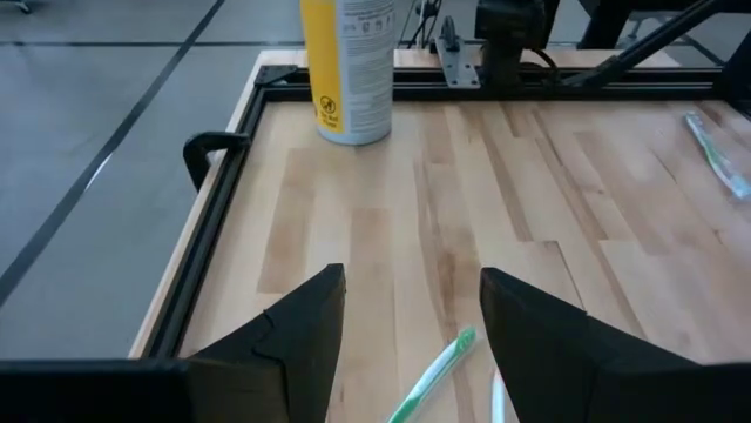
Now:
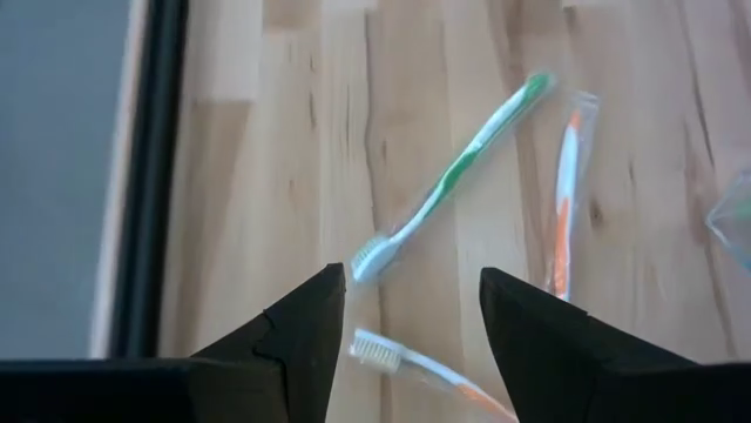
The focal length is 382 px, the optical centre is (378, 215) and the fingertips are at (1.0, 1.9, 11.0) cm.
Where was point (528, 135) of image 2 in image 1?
[463, 380]
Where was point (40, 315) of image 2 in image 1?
out of view
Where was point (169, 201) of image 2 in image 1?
out of view
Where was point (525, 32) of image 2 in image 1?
[455, 294]
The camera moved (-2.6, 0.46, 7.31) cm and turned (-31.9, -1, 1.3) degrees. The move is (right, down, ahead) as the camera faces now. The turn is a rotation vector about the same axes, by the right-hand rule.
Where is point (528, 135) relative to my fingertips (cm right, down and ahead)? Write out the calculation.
Same point in image 1: (463, 380)
Lens distortion: small
With the camera's turn undone = (463, 380) rotated by (31.9, 1, -1.3) degrees = (465, 156)
Parallax in x = 465 − 528 = -63 px
Pixels from centre = 465 − 378 = 87 px
Depth = (focal length × move right − pixels from centre × move ahead) ÷ parallax = (382 × (-2.6) − 87 × 7.31) ÷ (-63) = (-993.2 − 635.97) ÷ (-63) = -1629.17 ÷ (-63) = 25.9 cm
Right of the camera ≈ 10.3 cm
Down from the camera ≈ -5.5 cm
From the fingertips = (right, down, depth) − fingertips = (10.3, -5.5, 25.9) − (1.0, 1.9, 11.0) = (9.3, -7.4, 14.9) cm
If I closed now, would that point be between the fingertips? no
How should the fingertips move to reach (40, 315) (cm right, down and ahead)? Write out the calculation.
Same point in image 1: out of view, so can't triangulate
Estimated depth ≈ 23.7 cm
Right of the camera ≈ -21.3 cm
Down from the camera ≈ 6.3 cm
From the fingertips = (right, down, depth) − fingertips = (-21.3, 6.3, 23.7) − (1.0, 1.9, 11.0) = (-22.3, 4.4, 12.7) cm
If I closed now, would that point be between the fingertips? no
